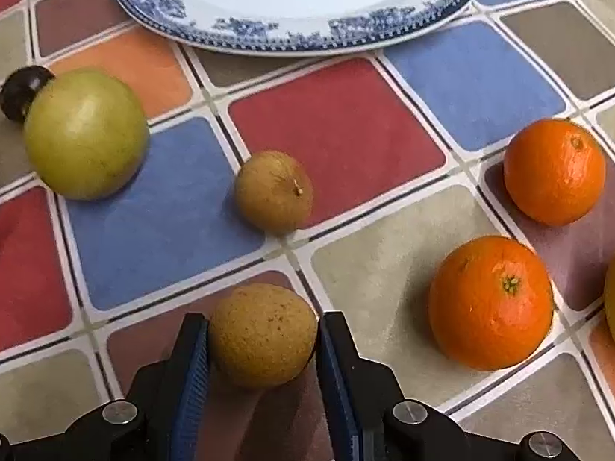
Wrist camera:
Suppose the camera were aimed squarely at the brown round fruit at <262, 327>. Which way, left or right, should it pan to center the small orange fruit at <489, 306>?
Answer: right
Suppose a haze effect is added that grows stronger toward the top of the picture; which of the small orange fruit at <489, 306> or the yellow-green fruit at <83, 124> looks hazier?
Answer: the yellow-green fruit
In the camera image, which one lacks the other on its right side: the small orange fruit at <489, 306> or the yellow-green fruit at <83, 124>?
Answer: the small orange fruit
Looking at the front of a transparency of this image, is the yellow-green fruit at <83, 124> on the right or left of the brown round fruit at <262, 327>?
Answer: left
